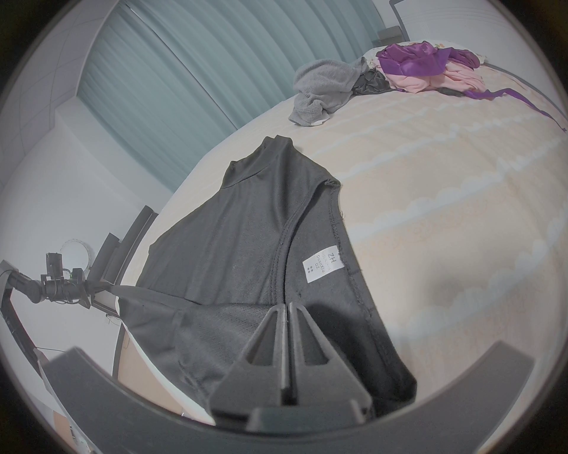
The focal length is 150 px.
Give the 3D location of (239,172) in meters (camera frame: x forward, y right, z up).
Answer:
(0.316, -0.096, 0.119)

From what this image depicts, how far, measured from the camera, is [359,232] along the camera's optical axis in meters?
0.114

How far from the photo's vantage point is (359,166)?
0.505 ft

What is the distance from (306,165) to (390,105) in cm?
21.4

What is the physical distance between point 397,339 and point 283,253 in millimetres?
107

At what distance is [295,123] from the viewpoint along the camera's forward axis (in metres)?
0.362

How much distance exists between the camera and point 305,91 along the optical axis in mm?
263

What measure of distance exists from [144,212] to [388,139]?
2.650 meters

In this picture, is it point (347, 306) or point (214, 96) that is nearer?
point (347, 306)

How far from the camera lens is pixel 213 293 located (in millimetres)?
155

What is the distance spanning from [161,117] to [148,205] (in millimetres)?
1264

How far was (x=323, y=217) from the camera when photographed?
139mm

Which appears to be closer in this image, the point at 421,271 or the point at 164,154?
the point at 421,271

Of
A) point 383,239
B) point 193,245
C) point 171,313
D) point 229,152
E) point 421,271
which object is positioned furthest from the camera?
point 229,152

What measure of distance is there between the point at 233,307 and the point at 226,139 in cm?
132.3

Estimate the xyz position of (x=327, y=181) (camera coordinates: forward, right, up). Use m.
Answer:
(0.148, 0.044, 0.045)

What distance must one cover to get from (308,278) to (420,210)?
10.3 cm

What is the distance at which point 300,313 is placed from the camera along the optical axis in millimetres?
76

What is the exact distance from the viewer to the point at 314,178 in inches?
6.54

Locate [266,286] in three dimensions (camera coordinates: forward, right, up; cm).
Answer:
(12.7, -1.4, -5.1)

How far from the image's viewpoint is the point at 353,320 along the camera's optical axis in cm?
7.7

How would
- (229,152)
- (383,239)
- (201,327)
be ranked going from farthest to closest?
(229,152)
(201,327)
(383,239)

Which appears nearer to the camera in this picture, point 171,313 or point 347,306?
point 347,306
